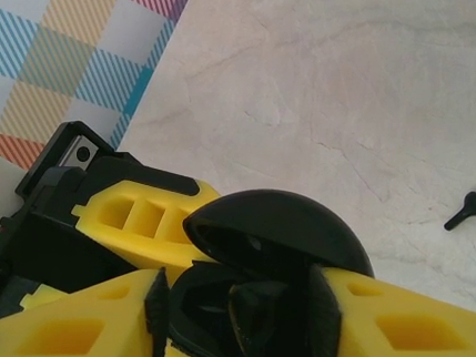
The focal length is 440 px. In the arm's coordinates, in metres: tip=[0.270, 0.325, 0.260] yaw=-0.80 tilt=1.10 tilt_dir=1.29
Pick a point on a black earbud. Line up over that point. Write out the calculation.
Black earbud: pixel (466, 210)
Going straight down, the gripper lands at: (245, 291)
Gap right in the picture ≈ -0.022 m, ignoring height (the point only appears right of the landing spot because of the viewpoint)
Gap up in the picture ≈ 0.060 m
Picture right, in the arm's axes = (cos(yaw), sin(yaw)) = (cos(-0.80), sin(-0.80)) = (0.697, -0.717)
Picture up, in the arm's axes = (-sin(yaw), cos(yaw)) = (0.717, 0.697)
Move = gap right × picture right + gap up × picture up = -0.022 × (0.697, -0.717) + 0.060 × (0.717, 0.697) = (0.028, 0.058) m
Target = tip + move = (0.270, 0.325) + (0.028, 0.058) = (0.298, 0.383) m
Distance to move = √(0.028² + 0.058²) = 0.064 m
Lined up before the move (within 0.02 m)? 0.064 ≥ 0.02, so no
